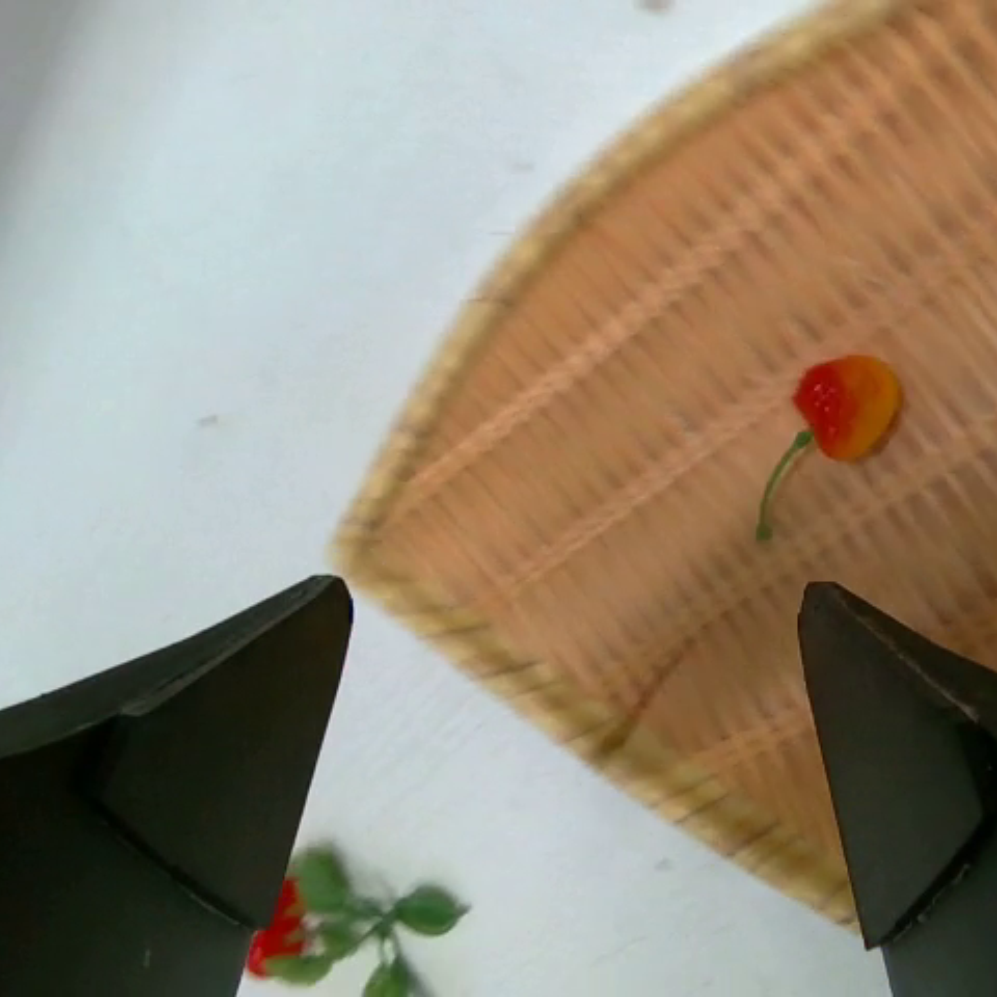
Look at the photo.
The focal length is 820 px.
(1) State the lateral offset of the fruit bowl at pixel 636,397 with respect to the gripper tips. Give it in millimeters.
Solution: Maybe 15 millimeters right.
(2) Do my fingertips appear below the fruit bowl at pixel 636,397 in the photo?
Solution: Yes.
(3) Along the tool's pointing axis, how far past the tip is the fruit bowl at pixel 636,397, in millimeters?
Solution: Still 82 millimeters.
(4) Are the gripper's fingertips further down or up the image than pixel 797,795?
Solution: In the image, the gripper's fingertips appear further up.
